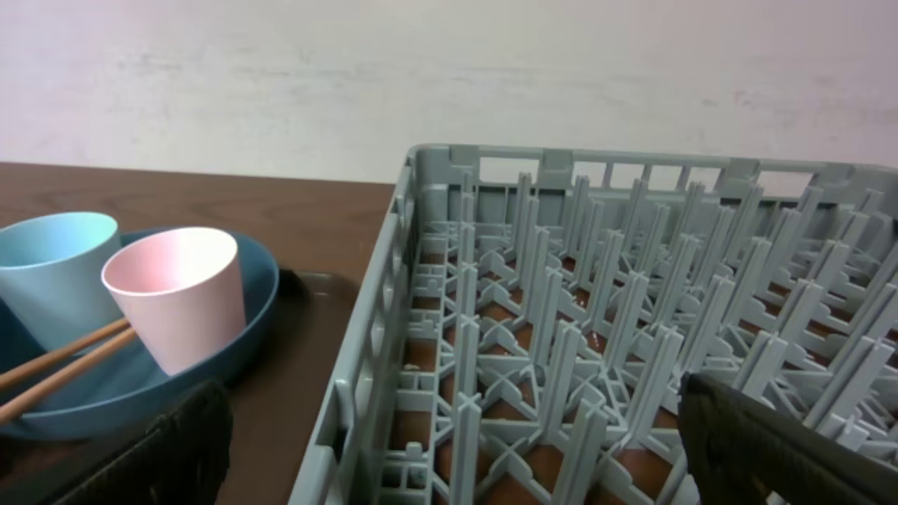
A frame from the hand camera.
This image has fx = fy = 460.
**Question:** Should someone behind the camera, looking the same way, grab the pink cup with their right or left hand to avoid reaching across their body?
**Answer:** left

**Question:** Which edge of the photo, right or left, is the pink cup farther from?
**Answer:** right

